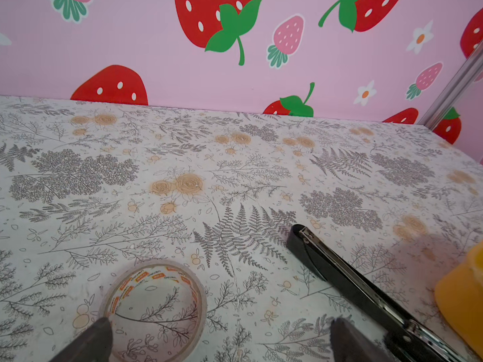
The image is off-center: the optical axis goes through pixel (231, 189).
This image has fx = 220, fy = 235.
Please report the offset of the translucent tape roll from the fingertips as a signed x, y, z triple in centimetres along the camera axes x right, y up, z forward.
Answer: (-6.7, -4.6, 12.4)
